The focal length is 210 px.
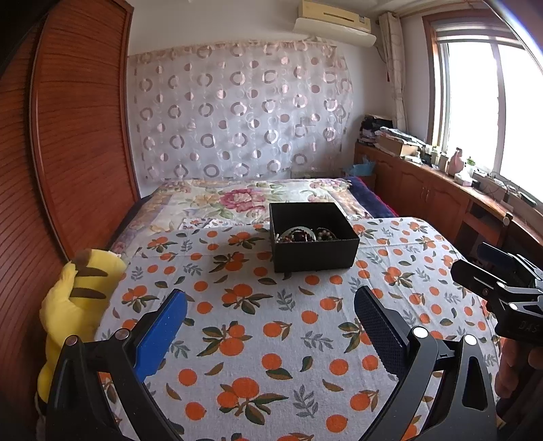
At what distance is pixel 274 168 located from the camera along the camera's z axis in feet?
7.101

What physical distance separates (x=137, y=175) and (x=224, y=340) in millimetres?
2321

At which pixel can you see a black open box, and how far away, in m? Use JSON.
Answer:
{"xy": [313, 251], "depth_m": 0.291}

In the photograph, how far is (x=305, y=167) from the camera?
85.88 inches

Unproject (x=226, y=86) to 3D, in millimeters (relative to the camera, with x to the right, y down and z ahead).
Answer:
(-436, -1393, 1634)

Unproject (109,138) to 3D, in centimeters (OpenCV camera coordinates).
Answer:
(-85.4, -49.0, 77.5)

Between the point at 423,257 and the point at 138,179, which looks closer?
the point at 423,257

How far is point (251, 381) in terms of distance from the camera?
0.562 ft

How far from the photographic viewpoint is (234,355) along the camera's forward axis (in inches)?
7.78

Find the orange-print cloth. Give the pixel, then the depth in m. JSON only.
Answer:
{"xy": [257, 339], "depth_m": 0.217}

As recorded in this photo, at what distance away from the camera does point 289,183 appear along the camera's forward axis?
140.2 centimetres

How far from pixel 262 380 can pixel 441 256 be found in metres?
0.406

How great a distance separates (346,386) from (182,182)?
4.790 ft

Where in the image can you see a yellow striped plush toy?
(76, 305)

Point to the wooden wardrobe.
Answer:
(68, 152)

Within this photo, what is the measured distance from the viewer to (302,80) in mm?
1687

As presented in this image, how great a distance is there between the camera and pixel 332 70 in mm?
1633

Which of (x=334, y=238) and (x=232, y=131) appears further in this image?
(x=232, y=131)

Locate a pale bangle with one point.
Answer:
(300, 234)

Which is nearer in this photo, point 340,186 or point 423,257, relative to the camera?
point 423,257

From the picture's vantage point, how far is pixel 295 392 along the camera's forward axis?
6.32 inches

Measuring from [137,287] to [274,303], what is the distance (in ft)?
0.707
